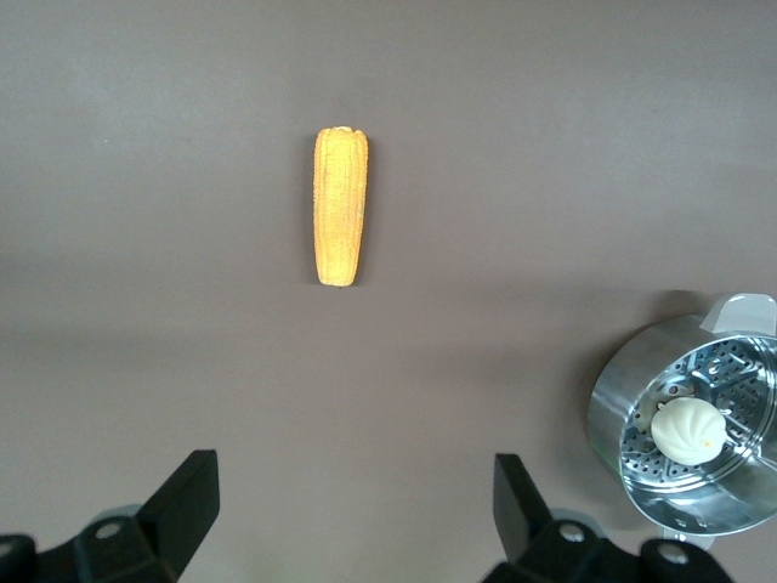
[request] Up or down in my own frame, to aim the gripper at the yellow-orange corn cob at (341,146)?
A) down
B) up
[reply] B) up
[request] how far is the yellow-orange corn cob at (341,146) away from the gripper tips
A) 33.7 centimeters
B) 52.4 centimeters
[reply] A) 33.7 centimeters
